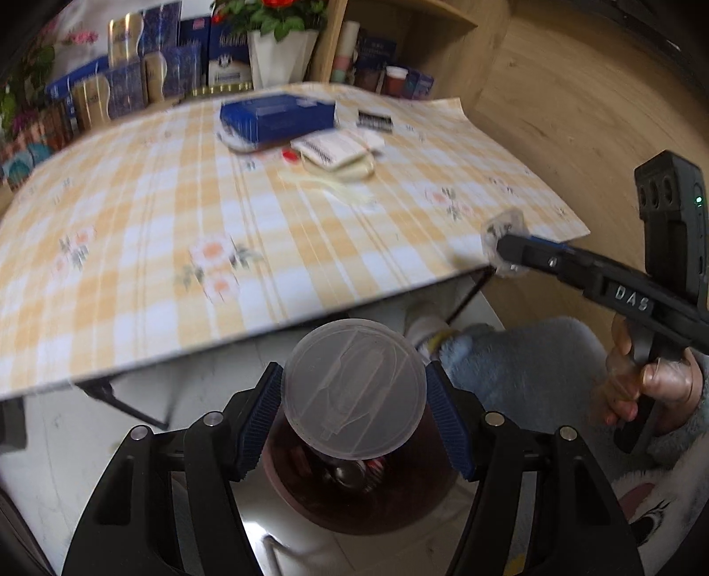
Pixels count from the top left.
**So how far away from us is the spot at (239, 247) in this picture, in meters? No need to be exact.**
0.21

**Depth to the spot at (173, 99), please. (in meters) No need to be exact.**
0.49

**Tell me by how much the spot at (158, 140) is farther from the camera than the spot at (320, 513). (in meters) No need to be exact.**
0.05

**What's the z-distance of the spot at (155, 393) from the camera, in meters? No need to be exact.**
0.52

